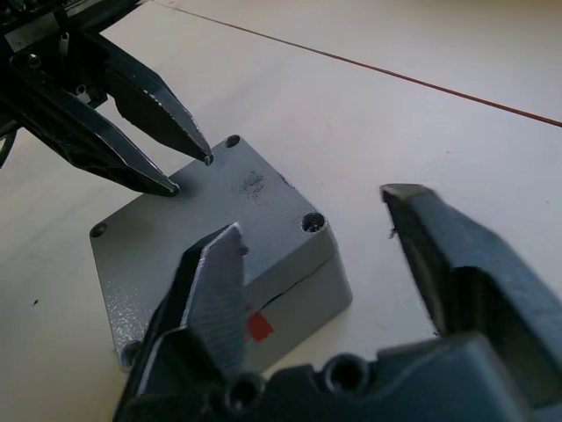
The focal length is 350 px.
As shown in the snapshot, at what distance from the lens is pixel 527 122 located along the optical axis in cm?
18.8

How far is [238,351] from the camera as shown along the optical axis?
0.08 metres

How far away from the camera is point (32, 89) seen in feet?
0.42

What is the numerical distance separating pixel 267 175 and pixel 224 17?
33.8 centimetres

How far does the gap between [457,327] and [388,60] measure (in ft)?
0.75

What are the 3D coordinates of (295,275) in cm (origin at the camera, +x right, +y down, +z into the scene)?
(0.5, 2.2, 11.1)

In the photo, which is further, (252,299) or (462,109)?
(462,109)

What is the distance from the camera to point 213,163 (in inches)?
5.37

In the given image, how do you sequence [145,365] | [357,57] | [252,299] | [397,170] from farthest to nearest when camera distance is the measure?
[357,57] → [397,170] → [252,299] → [145,365]

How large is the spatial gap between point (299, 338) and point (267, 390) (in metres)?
0.08

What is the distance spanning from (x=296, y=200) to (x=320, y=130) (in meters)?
0.10

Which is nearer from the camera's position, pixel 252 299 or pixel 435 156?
pixel 252 299

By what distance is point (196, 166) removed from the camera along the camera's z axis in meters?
0.14

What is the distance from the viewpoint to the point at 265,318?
11.8cm

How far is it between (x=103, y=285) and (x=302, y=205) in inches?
3.01

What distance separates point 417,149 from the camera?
0.608ft

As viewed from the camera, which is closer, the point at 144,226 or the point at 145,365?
the point at 145,365

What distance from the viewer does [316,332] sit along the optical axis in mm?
140

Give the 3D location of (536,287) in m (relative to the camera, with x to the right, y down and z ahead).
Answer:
(0.047, 0.015, 0.063)

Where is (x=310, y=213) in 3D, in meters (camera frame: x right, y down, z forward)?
(0.009, 0.002, 0.110)

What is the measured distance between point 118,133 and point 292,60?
189mm

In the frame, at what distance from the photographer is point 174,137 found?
5.67 inches

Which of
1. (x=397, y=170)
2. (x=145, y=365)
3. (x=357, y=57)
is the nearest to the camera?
(x=145, y=365)
